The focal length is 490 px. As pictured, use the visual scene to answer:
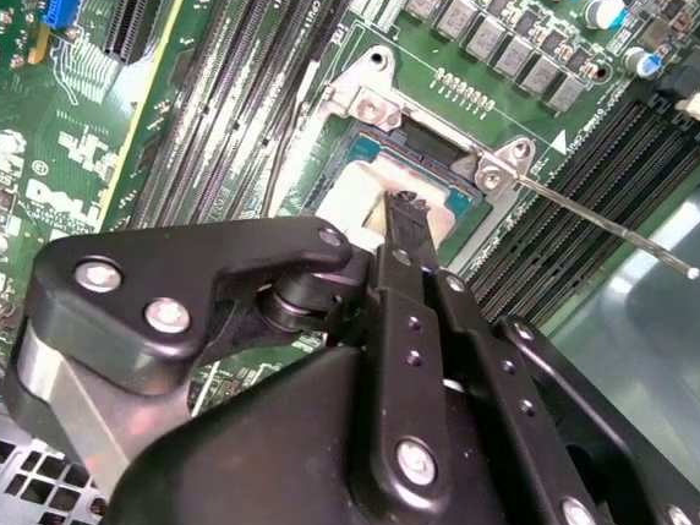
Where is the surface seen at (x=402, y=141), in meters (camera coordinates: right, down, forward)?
(0.017, -0.039, 0.156)

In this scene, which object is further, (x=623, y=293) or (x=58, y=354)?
(x=623, y=293)

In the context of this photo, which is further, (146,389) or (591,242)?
(591,242)

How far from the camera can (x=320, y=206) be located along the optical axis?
0.166 m

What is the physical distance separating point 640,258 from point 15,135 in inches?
8.85

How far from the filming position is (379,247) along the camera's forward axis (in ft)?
0.412

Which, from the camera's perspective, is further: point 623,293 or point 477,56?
point 623,293

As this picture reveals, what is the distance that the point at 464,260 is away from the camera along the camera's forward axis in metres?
0.182

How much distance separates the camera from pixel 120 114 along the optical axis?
0.512 ft

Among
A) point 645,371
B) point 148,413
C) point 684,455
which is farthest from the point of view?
point 645,371

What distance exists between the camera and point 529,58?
144 mm

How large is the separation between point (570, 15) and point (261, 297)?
0.120m

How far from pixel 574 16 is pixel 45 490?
30.4 cm

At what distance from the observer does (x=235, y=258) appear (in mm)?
91

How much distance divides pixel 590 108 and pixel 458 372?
0.343 feet

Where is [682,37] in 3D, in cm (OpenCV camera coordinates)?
(10.0, -6.8, 14.1)

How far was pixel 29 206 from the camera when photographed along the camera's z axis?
0.174 metres

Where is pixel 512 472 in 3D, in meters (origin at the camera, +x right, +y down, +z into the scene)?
(0.025, 0.032, 0.073)

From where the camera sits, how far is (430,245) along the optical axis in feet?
0.471

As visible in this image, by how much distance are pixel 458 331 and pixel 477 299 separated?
0.088m

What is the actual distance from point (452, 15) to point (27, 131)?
14.0 cm

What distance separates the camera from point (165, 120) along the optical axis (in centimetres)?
14.9

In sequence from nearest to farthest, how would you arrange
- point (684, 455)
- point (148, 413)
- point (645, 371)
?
point (148, 413) < point (684, 455) < point (645, 371)
